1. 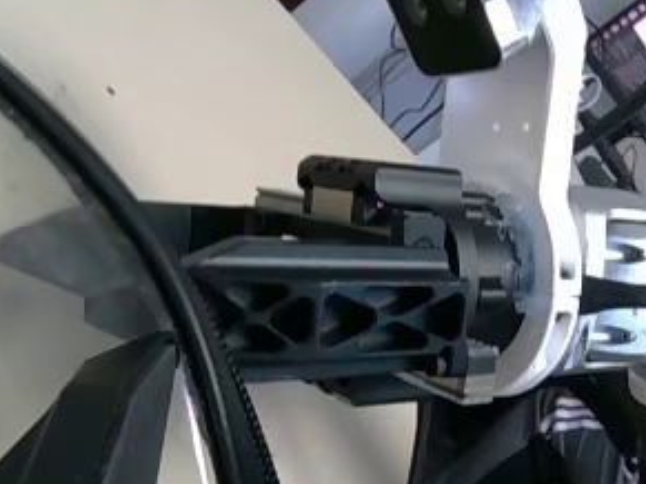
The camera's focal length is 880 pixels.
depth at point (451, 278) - 8.3 in
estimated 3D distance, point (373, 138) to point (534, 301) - 18.9 in
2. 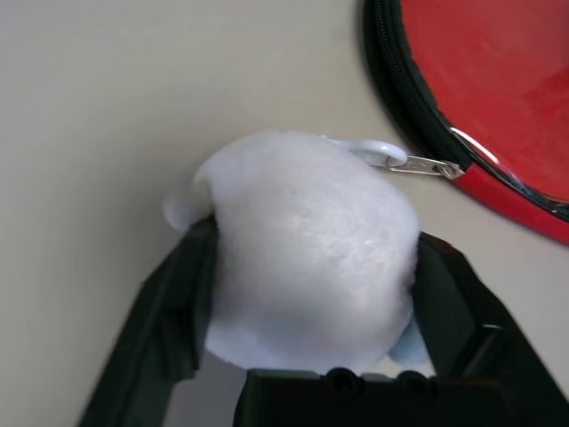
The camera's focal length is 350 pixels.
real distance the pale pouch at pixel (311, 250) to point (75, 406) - 4.3 in
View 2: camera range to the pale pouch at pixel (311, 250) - 4.1 in
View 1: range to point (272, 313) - 7.5 in
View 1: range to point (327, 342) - 7.9 in
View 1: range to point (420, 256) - 8.2 in
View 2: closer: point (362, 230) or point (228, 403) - point (362, 230)
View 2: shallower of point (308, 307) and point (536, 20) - point (308, 307)
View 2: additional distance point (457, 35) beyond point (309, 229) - 3.0 in
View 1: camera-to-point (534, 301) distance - 9.1 in
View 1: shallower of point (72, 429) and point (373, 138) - point (72, 429)
